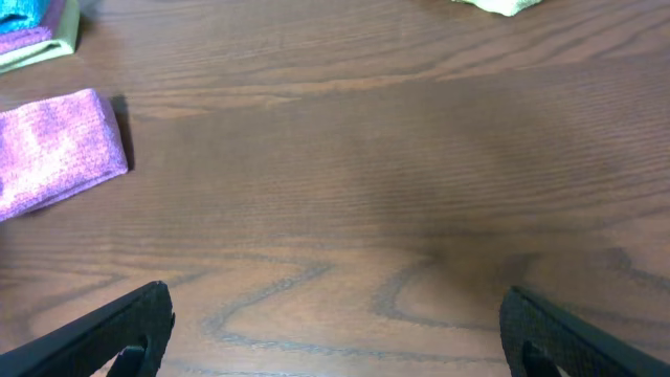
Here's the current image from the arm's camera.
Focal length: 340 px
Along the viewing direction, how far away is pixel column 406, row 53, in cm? 36 cm or so.
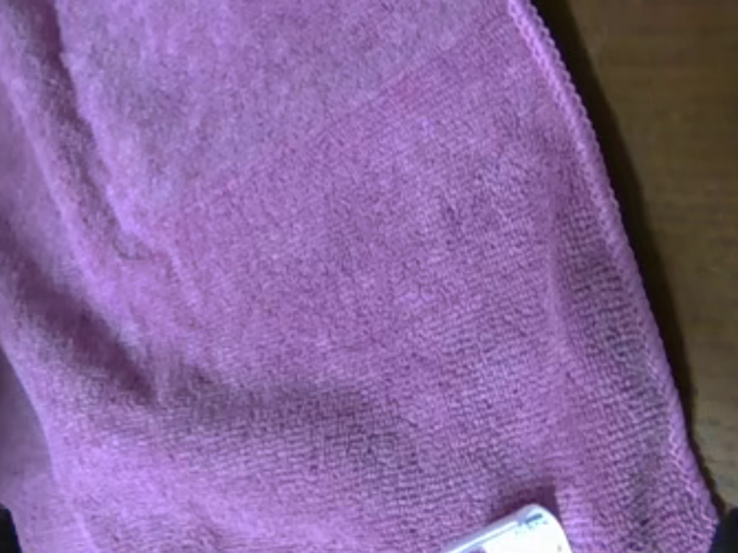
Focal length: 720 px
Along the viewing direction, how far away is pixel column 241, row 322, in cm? 21 cm or so.
